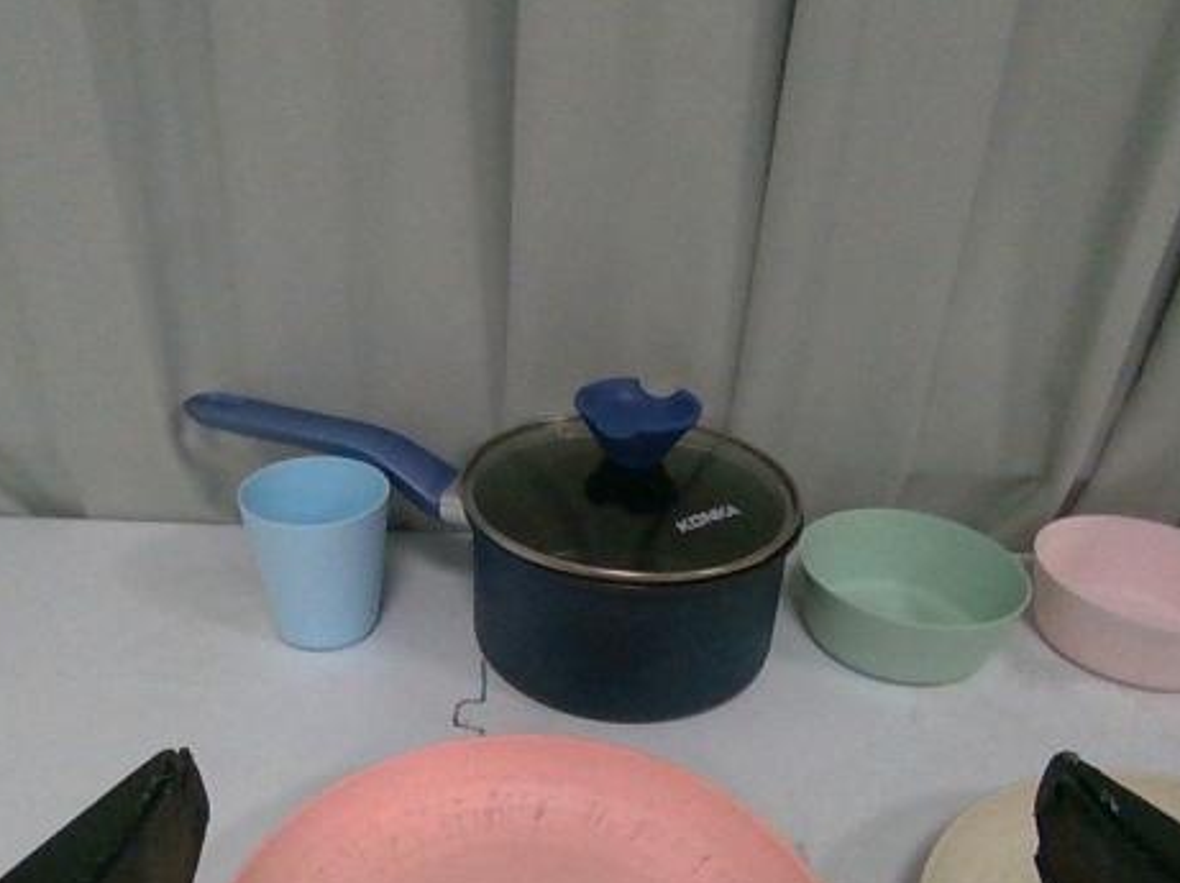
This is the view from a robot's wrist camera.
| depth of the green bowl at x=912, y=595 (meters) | 0.593 |
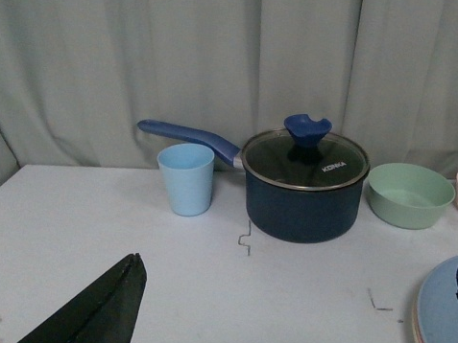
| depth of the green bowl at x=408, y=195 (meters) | 0.592 |
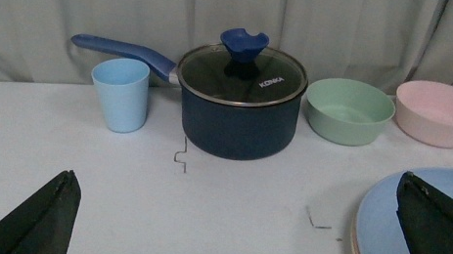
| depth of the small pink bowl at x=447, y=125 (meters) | 0.503 |
